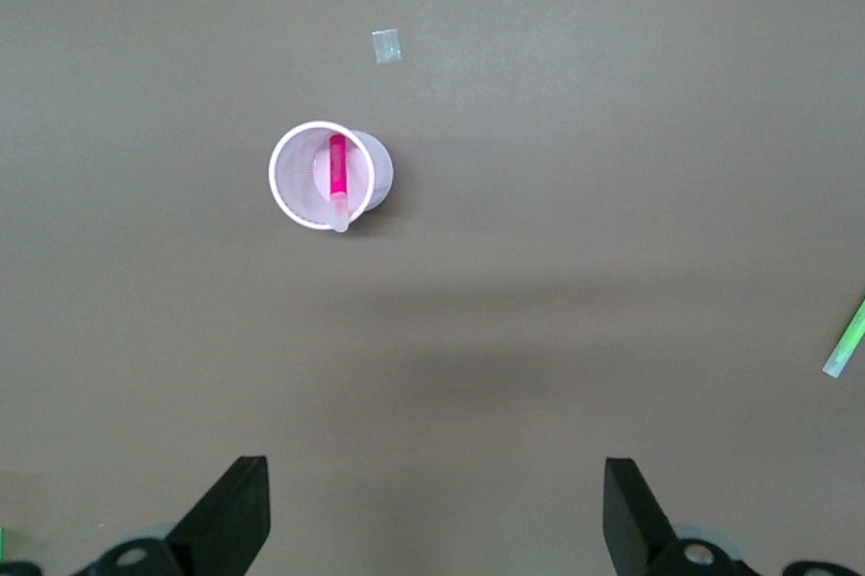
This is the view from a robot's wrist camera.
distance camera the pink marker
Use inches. 19.9 inches
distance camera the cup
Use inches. 21.0 inches
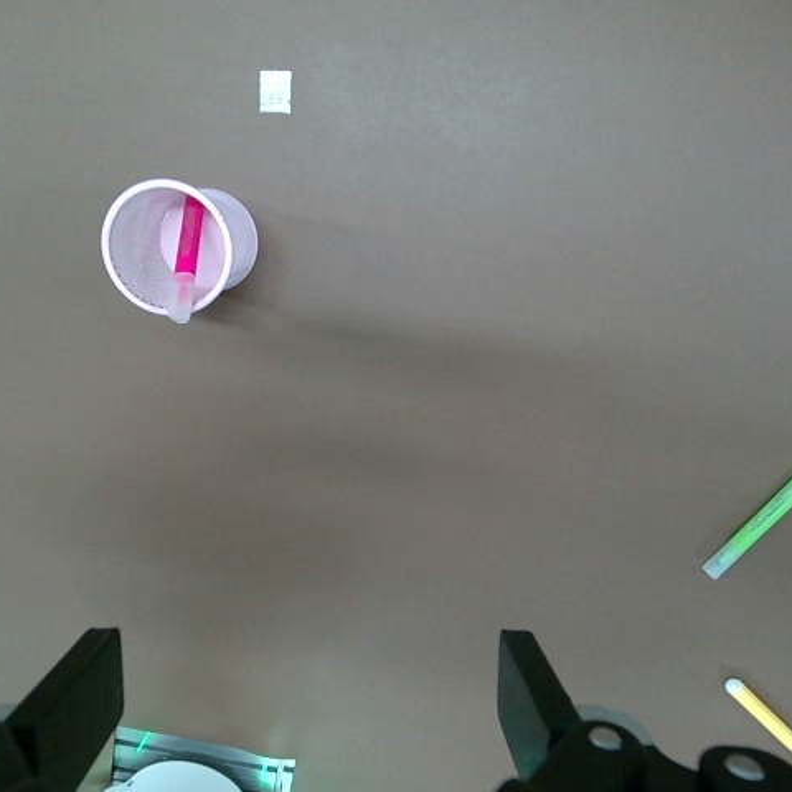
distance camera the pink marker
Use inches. 17.6 inches
